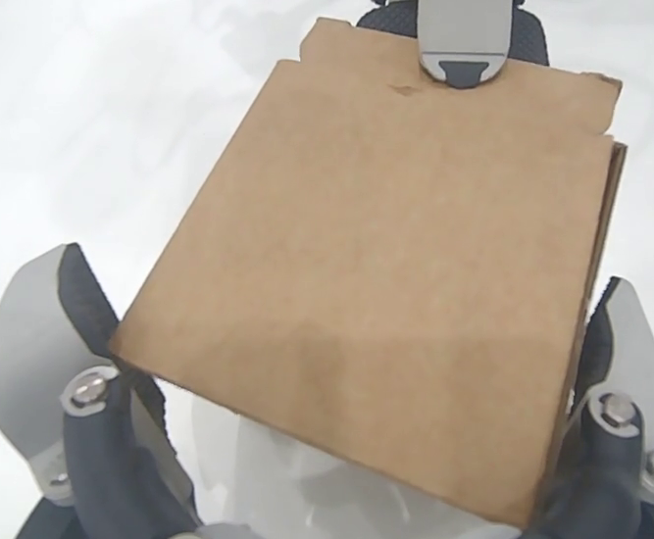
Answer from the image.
Depth estimate for pixel (278,270), please. Give it in centimetres. A rough figure will do.
10 cm
what is distance between pixel (189,339) and pixel (278,270)
Give it in centimetres. A rough figure will do.
2 cm
Now determine: pixel (260,239) or pixel (273,477), which is farther from the camera?
pixel (273,477)
How far off is pixel (66,423) from whoever took this picture? Give it in centimetres. A rough figure will do.
8 cm
Checking: how far is pixel (173,320) from my camera right now? Give it in centimetres. A rough figure will do.
9 cm
Okay, pixel (189,339) versus pixel (23,165): which one's closer to the camera?
pixel (189,339)
need distance pixel (173,320) to pixel (260,239)
Give it in centimetres. A rough figure will do.
2 cm
